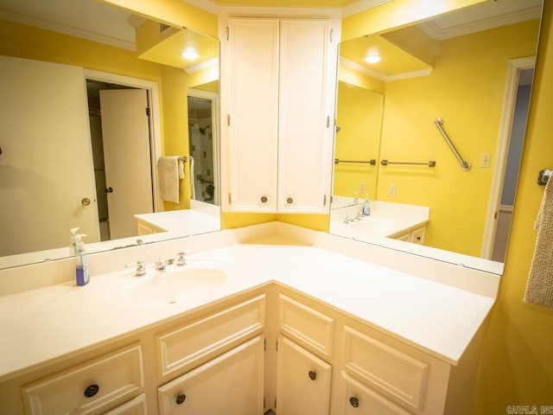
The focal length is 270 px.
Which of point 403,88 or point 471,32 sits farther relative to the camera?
point 403,88

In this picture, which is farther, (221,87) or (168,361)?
(221,87)

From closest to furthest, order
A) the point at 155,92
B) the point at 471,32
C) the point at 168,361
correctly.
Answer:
1. the point at 168,361
2. the point at 471,32
3. the point at 155,92

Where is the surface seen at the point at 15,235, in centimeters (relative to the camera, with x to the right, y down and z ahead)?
(-105, 11, 109)

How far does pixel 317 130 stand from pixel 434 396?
1.23 metres

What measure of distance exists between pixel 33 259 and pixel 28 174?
1.14 feet

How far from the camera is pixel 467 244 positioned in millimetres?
1215

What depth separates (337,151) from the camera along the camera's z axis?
5.24ft

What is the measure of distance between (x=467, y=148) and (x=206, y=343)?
4.52 ft

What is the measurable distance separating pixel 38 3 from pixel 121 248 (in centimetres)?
102

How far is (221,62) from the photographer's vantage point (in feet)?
4.88

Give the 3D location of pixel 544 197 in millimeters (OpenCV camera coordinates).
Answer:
(866, -32, 875)

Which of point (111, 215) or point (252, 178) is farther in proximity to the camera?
point (252, 178)

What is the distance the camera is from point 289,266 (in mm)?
1393

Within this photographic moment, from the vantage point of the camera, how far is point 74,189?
1194 millimetres

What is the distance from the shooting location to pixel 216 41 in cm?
147

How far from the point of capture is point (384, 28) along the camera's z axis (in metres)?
1.33

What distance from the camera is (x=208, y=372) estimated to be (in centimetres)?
108

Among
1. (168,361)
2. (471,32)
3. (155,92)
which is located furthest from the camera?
(155,92)

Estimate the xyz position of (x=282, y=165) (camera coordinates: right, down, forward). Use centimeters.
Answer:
(4, -24, 154)

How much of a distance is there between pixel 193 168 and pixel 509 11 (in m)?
1.56

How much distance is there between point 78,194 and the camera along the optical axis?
3.95 ft

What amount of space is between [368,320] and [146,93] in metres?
1.43
